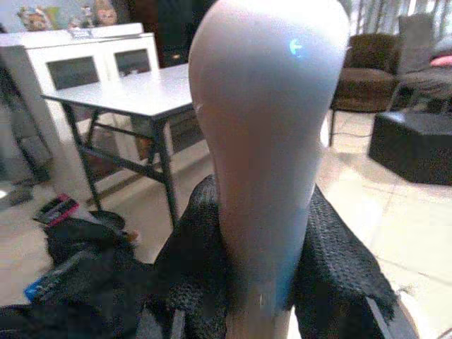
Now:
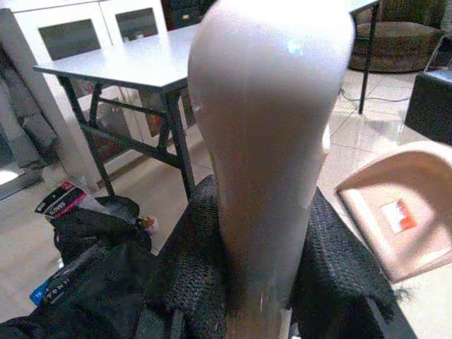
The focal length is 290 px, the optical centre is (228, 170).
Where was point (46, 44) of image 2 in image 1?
[52, 76]
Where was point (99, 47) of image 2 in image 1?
[98, 80]
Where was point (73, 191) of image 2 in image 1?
[68, 202]
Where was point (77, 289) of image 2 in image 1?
[67, 287]
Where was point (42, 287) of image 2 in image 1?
[35, 284]
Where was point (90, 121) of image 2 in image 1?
[86, 143]
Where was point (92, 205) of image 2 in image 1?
[84, 216]
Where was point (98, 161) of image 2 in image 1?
[90, 179]
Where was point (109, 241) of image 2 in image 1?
[97, 248]
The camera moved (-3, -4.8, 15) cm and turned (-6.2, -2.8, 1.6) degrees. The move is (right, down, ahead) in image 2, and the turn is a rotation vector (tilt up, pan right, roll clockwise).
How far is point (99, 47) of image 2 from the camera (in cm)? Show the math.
Match in image 1: (98, 80)
Lens distortion: small
With the camera's turn undone = (98, 80) rotated by (6.2, 2.8, -1.6) degrees = (107, 50)
Shift in x = 107 − 99 = 8 px, too small to triangulate
Depth ≈ 131.7 cm
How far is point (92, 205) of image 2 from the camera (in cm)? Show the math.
Match in image 1: (84, 216)
Lens distortion: small
With the camera's turn undone = (84, 216) rotated by (6.2, 2.8, -1.6) degrees = (104, 187)
Shift in y = 187 − 205 = -18 px
Pixels from centre = 187 − 170 = 17 px
Depth = (focal length × move down − pixels from centre × move ahead) ÷ shift = (290 × (-4.8) − 17 × 15) ÷ (-18) = (-1392 − 255) ÷ (-18) = -1647 ÷ (-18) = 91.5 cm
